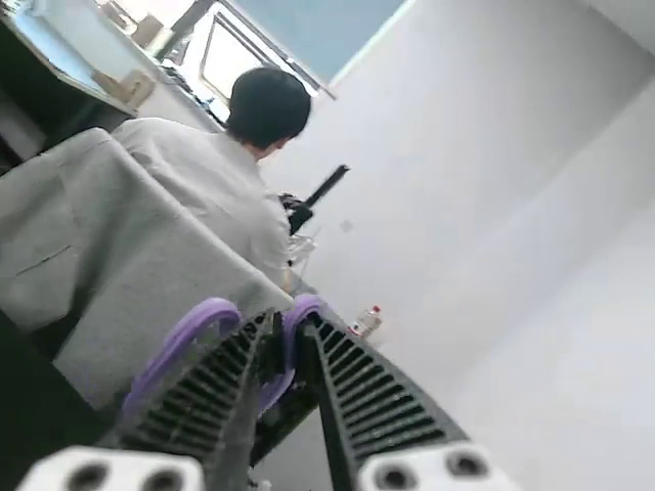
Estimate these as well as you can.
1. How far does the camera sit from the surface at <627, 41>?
Approximately 1901 millimeters.
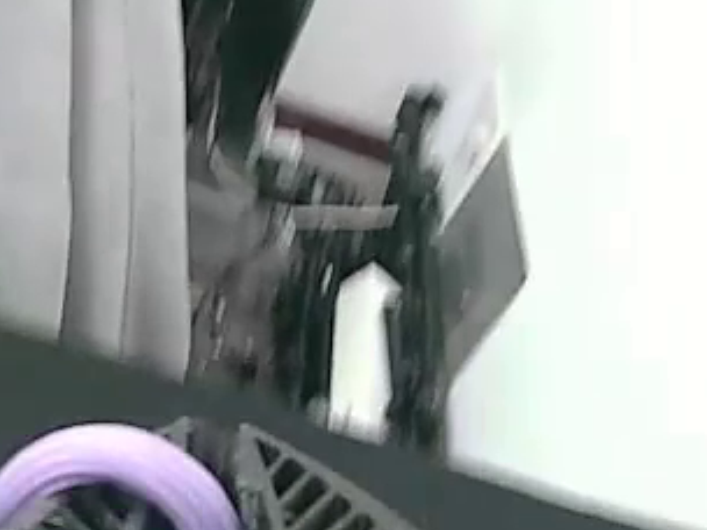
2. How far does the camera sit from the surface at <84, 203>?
Approximately 740 millimeters.
